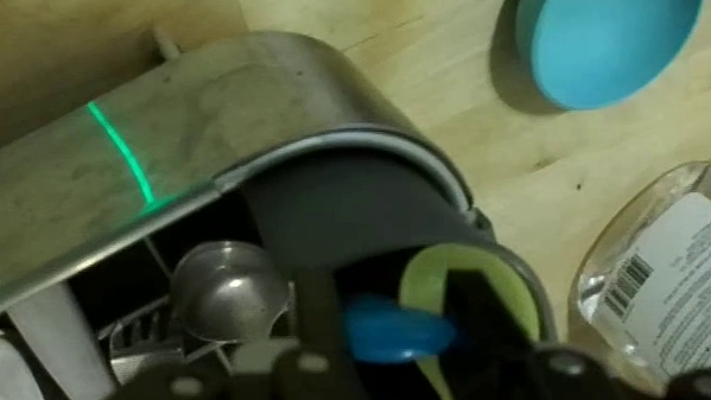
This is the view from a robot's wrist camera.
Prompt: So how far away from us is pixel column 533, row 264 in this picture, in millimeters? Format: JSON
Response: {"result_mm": 443}

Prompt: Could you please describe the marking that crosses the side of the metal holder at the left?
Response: It is a thin, bright green line of light that curves slightly.

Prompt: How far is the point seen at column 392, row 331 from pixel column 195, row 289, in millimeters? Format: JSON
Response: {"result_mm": 137}

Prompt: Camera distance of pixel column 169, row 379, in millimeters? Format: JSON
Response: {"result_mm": 116}

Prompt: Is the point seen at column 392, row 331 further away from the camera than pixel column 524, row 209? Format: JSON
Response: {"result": false}

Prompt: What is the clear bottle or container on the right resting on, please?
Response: A light wooden surface.

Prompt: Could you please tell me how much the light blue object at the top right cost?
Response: I'm afraid the photo can't show what it cost.

